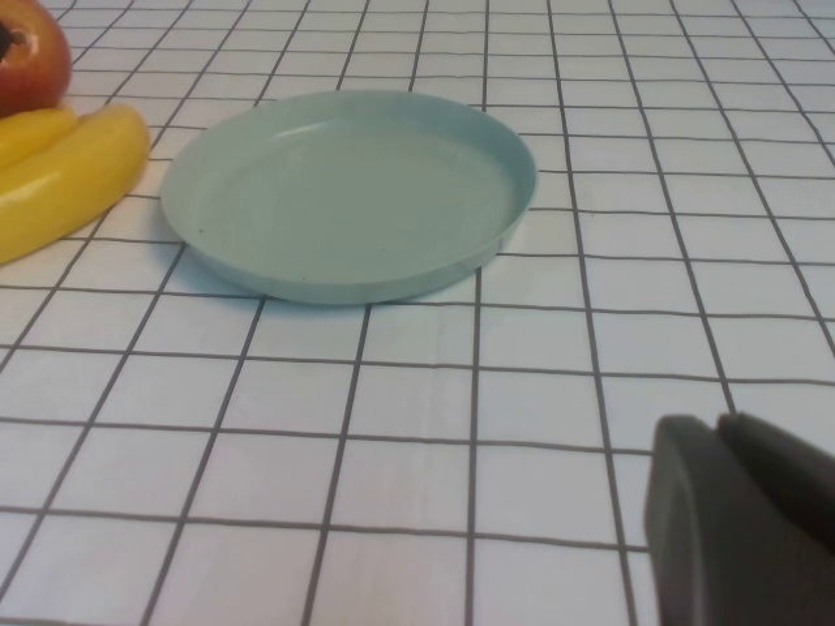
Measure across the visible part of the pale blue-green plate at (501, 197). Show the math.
Actual size ≈ 18.7 cm
Opposite edges: (161, 197), (531, 197)
Size in pixels = 531 - 161 = 370 px
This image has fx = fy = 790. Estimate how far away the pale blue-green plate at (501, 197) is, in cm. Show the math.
Depth = focal length × actual size / size in pixels = 790 × 18.7 / 370 = 39.9 cm
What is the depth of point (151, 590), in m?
0.256
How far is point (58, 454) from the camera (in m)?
0.298
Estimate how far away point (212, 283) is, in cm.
37.5
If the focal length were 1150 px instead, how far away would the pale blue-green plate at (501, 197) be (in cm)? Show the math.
Depth = focal length × actual size / size in pixels = 1150 × 18.7 / 370 = 58.1 cm
